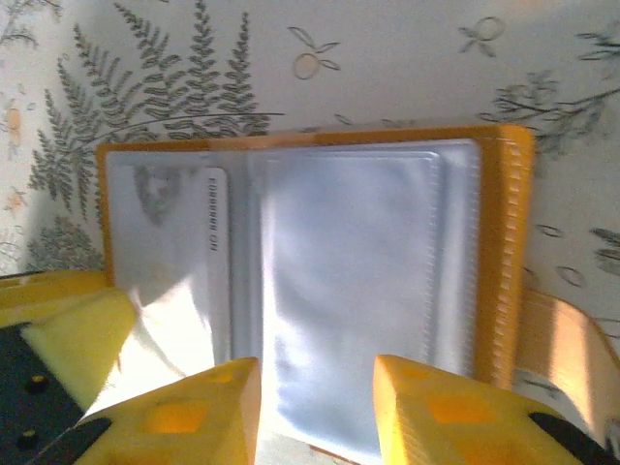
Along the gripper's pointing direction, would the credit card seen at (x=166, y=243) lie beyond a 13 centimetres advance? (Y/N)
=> N.
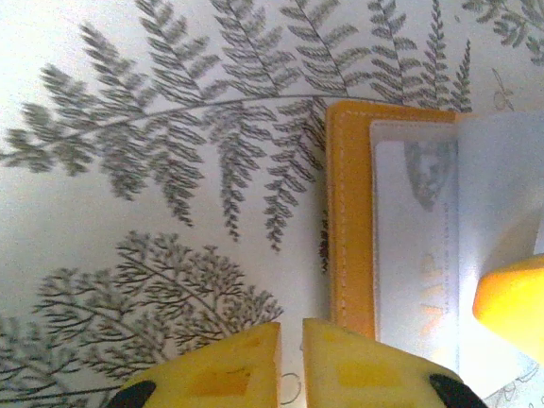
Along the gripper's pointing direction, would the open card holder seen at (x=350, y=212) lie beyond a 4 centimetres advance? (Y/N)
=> N.
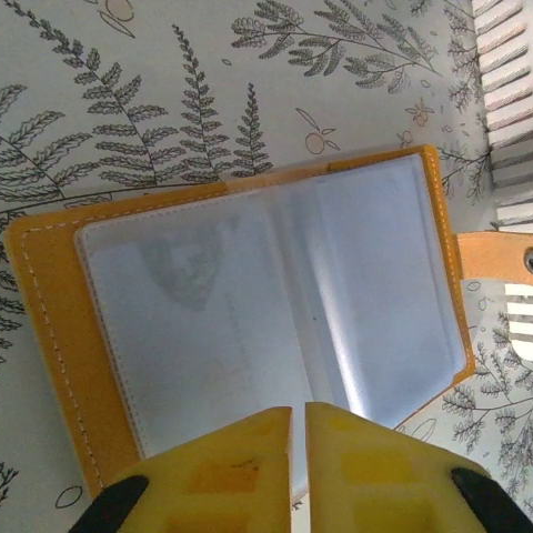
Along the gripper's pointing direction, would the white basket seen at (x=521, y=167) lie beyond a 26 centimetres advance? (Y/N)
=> N.
